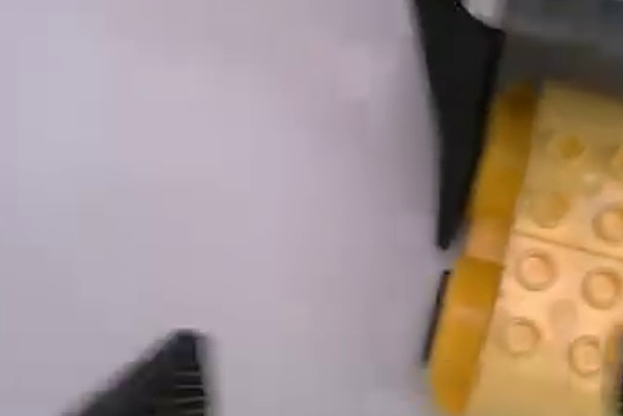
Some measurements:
- At what distance from the camera does the yellow curved block near (583, 189) appear in metres? Digits only.
= 0.178
- Relative to the hand, does the yellow curved block near (583, 189) fall on the left or right?
= right
